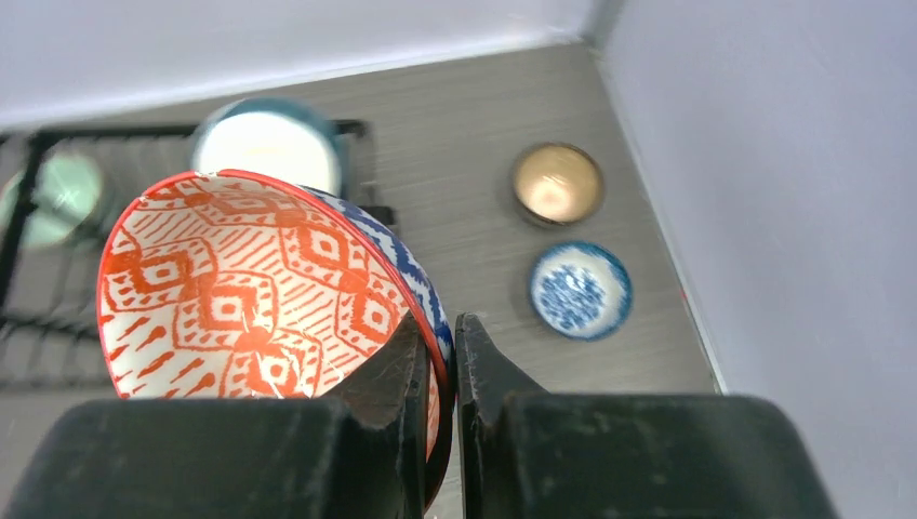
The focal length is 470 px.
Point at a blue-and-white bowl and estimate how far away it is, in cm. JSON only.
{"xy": [581, 292], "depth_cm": 57.3}
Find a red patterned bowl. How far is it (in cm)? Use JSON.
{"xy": [256, 297], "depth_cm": 16.8}
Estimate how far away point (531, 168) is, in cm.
59.5
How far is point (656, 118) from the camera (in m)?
0.617
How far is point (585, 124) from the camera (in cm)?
67.8
